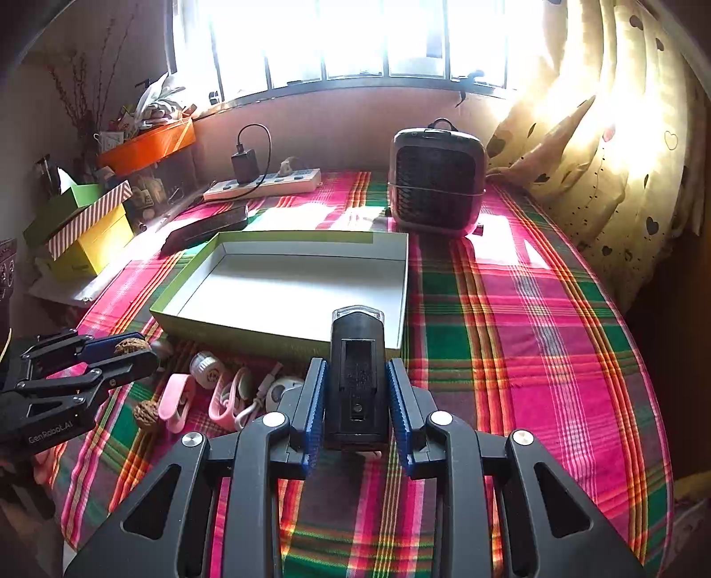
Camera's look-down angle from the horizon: 41°
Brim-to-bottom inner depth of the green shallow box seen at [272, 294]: 3.4 cm
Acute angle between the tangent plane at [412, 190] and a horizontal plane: 86°
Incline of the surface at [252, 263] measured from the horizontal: 2°
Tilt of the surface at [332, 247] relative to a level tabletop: 85°
